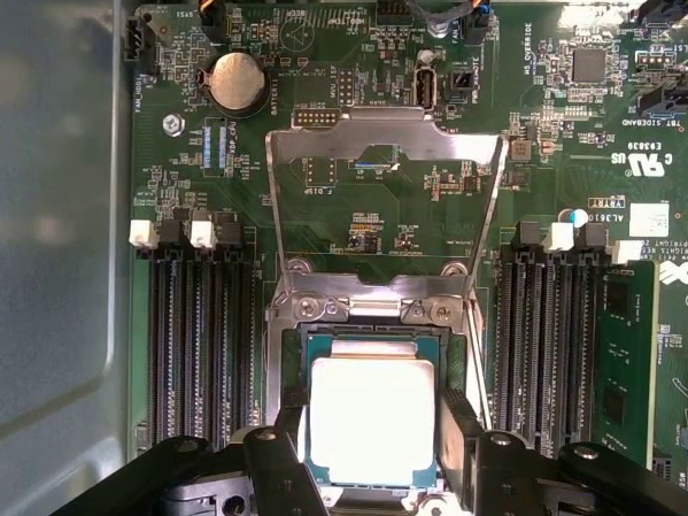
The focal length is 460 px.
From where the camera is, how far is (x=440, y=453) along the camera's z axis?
0.508ft

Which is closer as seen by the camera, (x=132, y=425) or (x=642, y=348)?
(x=642, y=348)

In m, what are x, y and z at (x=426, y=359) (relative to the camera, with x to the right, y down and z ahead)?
(0.028, 0.035, 0.157)

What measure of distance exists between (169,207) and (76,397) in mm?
70

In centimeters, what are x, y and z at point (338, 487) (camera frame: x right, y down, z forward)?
(-0.2, 8.1, 15.7)

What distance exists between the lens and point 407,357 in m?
0.15

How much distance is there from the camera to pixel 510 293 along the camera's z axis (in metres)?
0.16

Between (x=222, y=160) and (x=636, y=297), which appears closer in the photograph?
(x=636, y=297)

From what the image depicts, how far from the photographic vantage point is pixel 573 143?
0.522 feet

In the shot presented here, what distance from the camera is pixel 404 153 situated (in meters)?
0.16

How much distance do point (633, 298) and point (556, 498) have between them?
73 mm

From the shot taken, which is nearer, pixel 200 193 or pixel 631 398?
pixel 631 398

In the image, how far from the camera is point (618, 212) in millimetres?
159

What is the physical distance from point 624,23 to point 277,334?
0.533 ft

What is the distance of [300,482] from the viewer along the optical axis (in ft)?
0.28

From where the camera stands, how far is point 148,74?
16.4 cm

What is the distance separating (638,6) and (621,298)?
10.2cm
